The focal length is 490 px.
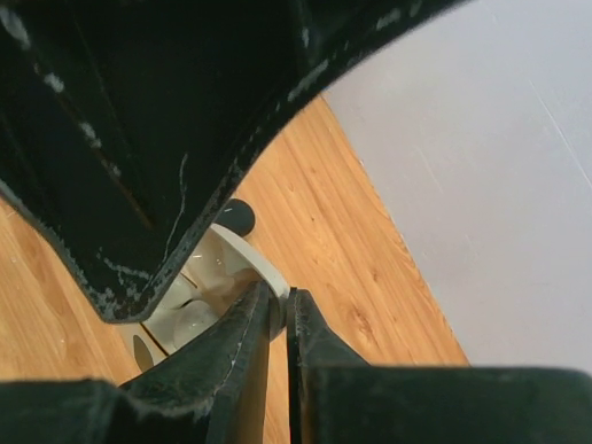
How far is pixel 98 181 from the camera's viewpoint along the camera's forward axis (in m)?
0.10

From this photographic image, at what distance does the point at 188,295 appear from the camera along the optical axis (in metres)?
0.15

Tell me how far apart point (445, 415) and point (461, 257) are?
0.62 m

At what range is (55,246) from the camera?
4.21 inches

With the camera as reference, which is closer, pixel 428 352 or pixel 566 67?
pixel 566 67

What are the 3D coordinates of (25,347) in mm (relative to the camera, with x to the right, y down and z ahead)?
(-188, 87, 338)

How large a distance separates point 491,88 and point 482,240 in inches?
6.94

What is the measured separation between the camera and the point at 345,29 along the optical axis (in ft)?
0.25

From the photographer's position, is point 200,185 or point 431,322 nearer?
point 200,185

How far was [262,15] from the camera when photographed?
80 millimetres

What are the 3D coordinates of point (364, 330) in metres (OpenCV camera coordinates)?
(0.077, 0.123, 0.551)

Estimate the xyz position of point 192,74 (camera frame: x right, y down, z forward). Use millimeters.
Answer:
(-18, -26, 87)

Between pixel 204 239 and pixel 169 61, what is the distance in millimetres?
79

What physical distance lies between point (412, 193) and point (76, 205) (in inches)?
22.55

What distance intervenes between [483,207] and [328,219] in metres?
0.18

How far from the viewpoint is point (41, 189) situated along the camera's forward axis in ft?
0.33

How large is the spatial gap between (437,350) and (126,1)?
608mm

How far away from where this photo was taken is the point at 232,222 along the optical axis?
0.47 meters

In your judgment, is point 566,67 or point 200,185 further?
point 566,67

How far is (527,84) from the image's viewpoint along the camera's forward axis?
52.3 centimetres

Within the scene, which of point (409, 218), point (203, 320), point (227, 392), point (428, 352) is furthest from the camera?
point (409, 218)

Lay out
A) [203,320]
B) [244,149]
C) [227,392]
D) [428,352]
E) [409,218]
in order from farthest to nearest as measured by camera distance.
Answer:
[409,218]
[428,352]
[203,320]
[244,149]
[227,392]

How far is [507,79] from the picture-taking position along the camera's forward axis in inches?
21.01
